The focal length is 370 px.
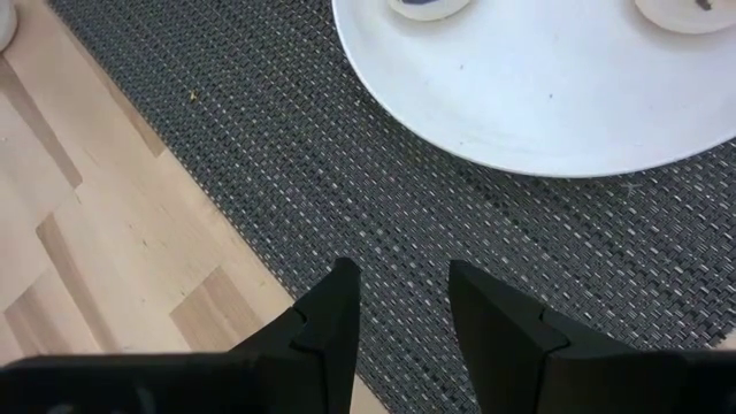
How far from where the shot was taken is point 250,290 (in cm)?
18.5

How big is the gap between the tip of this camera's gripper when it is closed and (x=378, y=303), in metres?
0.064

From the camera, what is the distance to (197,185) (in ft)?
0.659

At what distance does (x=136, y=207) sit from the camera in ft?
0.684

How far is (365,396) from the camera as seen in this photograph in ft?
0.540

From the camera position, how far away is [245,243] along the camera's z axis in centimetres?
18.9

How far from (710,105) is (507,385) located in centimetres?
14.6

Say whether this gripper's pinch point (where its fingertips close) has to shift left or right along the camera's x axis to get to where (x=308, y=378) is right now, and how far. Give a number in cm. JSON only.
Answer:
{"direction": "left", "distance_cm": 1.9}

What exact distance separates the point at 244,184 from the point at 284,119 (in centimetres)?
4.0

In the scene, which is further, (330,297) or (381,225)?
(381,225)

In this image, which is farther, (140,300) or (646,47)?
(140,300)

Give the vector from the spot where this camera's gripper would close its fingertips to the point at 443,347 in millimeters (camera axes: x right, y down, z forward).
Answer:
(21, 39, 51)

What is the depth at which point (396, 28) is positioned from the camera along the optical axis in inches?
6.97

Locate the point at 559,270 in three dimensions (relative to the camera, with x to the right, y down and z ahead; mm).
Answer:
(78, 24, 154)

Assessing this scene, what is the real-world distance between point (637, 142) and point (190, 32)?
234mm

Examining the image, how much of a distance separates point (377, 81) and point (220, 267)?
11.9 cm

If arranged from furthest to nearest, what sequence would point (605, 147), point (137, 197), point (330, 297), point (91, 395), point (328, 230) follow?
point (137, 197)
point (328, 230)
point (605, 147)
point (330, 297)
point (91, 395)

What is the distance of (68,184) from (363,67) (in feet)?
0.635

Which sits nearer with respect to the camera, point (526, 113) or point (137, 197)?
point (526, 113)

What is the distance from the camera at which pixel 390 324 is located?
0.166m

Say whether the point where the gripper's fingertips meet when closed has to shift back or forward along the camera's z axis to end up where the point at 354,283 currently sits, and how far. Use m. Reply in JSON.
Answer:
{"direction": "back", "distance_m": 0.019}

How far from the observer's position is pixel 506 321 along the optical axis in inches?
2.75

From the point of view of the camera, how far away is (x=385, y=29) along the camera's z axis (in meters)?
0.176

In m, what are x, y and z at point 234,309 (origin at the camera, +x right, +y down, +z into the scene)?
(-0.067, 0.048, 0.185)

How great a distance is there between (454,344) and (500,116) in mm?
100

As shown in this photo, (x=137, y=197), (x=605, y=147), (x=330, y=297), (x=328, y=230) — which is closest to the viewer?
(x=330, y=297)

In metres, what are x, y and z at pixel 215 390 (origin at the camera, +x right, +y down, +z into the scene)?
(-0.015, 0.017, 0.036)
